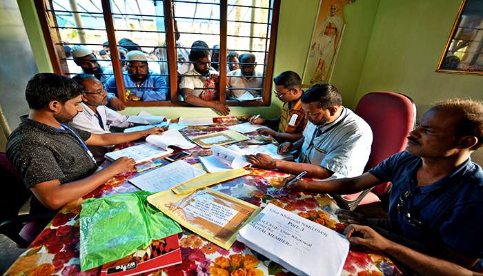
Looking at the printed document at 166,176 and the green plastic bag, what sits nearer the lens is the green plastic bag.
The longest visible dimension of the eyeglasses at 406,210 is 5.2 in.
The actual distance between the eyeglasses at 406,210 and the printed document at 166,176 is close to 37.7 in.
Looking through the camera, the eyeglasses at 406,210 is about 35.2 in away.
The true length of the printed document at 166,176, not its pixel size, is 12.4 in.
